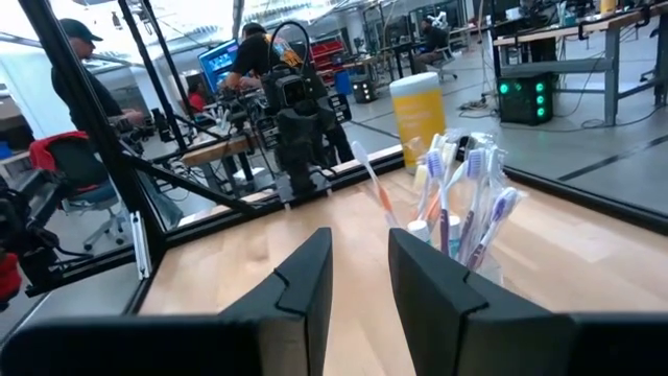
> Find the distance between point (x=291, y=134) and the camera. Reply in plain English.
Looking through the camera, point (x=291, y=134) is about 0.61m away.
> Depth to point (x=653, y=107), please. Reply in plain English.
In camera coordinates, point (x=653, y=107) has a depth of 2.92m.
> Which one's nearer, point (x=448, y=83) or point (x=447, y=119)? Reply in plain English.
Checking point (x=448, y=83) against point (x=447, y=119), the one with less depth is point (x=447, y=119).
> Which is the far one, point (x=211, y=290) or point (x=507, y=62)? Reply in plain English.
Between point (x=211, y=290) and point (x=507, y=62), the object deeper in the scene is point (x=507, y=62).
